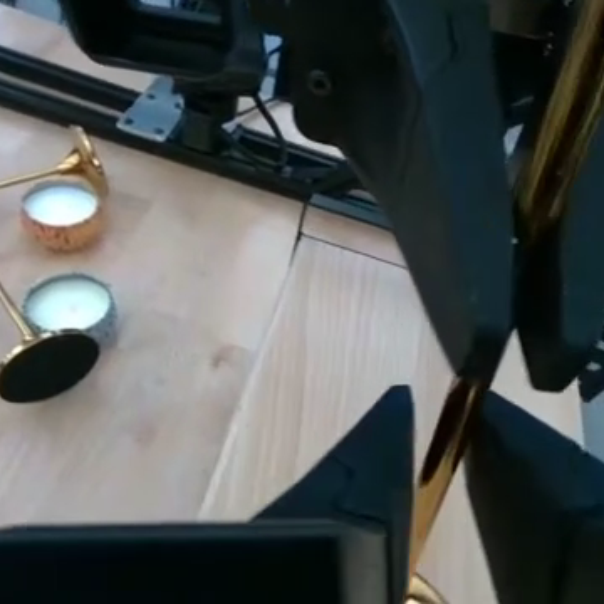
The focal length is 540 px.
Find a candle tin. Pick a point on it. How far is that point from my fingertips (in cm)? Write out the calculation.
Where the fingertips would meet: pixel (430, 402), depth ≈ 11.0 cm
Candle tin: pixel (101, 329), depth ≈ 40.6 cm
Forward = object depth − fingertip depth = 40.6 − 11.0 = 29.6 cm
Right of the fingertips ≈ -21.9 cm
Down from the fingertips ≈ -0.2 cm
Total distance = √(forward² + right² + down²) = √(29.6² + (-21.9)² + (-0.2)²) = 36.8 cm
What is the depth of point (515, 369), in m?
0.338
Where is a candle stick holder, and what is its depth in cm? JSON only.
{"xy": [49, 361], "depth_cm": 36.4}
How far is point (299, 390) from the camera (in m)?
0.285
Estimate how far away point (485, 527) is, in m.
0.088
